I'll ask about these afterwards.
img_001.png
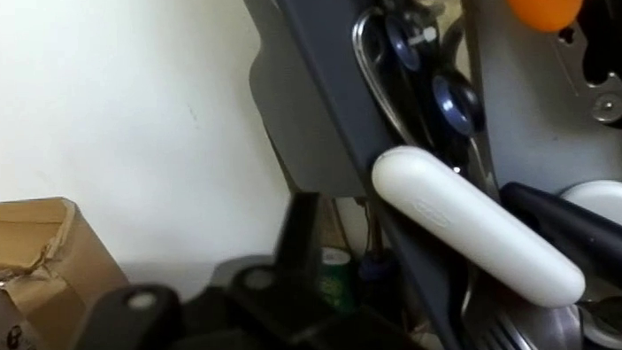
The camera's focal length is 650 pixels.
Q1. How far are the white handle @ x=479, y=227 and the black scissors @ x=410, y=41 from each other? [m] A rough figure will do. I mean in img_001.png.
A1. Going straight from the white handle @ x=479, y=227 to the black scissors @ x=410, y=41 covers 0.08 metres.

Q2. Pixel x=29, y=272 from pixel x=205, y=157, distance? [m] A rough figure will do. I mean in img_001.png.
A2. Measured in 3D, the distance from pixel x=29, y=272 to pixel x=205, y=157 is 0.15 metres.

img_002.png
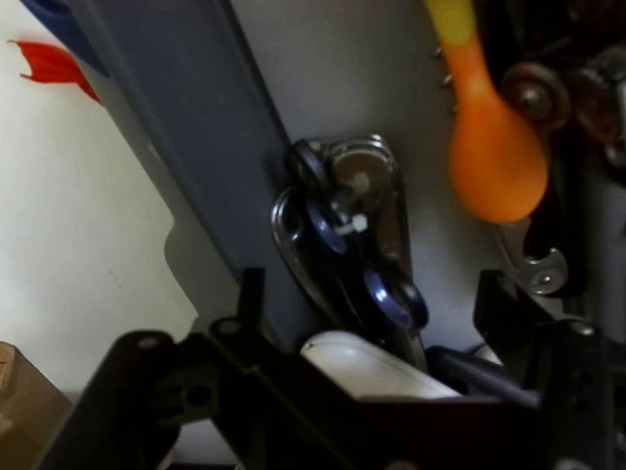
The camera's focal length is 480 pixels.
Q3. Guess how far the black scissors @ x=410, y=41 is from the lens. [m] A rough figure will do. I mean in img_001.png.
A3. Seen from the camera, the black scissors @ x=410, y=41 lies at a depth of 0.23 metres.

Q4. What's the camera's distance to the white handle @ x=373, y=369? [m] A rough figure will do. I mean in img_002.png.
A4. The z-distance from the camera to the white handle @ x=373, y=369 is 0.18 metres.

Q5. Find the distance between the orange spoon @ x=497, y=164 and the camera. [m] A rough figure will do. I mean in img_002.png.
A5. The orange spoon @ x=497, y=164 appears at a camera distance of 0.13 metres.

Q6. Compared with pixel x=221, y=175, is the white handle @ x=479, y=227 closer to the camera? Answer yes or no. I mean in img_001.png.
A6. yes

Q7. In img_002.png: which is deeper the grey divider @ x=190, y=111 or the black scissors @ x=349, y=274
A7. Checking the grey divider @ x=190, y=111 against the black scissors @ x=349, y=274, the farther from the camera turns out to be the black scissors.

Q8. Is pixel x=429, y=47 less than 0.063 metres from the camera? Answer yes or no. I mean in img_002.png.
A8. no

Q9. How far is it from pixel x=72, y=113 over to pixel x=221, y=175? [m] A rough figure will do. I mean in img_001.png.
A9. The segment joining pixel x=72, y=113 and pixel x=221, y=175 has a length of 0.09 metres.

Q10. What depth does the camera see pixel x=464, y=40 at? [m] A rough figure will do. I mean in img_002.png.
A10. The estimated depth of pixel x=464, y=40 from the camera is 0.12 metres.

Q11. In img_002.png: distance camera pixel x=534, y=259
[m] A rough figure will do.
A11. Relative to the camera, pixel x=534, y=259 sits at a depth of 0.17 metres.

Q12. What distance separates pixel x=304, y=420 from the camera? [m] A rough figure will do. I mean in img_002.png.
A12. Seen from the camera, pixel x=304, y=420 lies at a depth of 0.08 metres.

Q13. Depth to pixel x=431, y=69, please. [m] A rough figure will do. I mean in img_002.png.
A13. From the lens, pixel x=431, y=69 is about 0.15 metres away.

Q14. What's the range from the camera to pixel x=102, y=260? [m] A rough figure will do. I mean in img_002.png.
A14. The depth of pixel x=102, y=260 is 0.25 metres.

